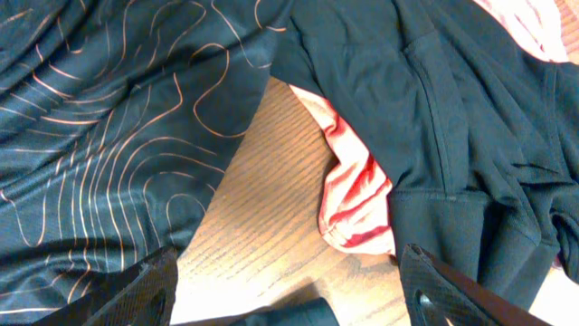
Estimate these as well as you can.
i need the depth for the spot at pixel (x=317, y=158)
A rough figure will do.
Around 248 millimetres.
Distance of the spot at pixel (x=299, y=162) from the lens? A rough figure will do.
Estimated at 244 millimetres.
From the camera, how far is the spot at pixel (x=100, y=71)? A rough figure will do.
222 millimetres from the camera.
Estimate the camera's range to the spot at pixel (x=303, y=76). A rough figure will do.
Its depth is about 238 millimetres.
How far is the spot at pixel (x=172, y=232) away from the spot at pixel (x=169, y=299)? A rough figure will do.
They're about 134 millimetres apart.
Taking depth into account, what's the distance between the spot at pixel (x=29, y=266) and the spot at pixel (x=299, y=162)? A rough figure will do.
Around 200 millimetres.
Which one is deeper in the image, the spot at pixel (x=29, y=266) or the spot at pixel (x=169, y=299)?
I'd go with the spot at pixel (x=29, y=266).
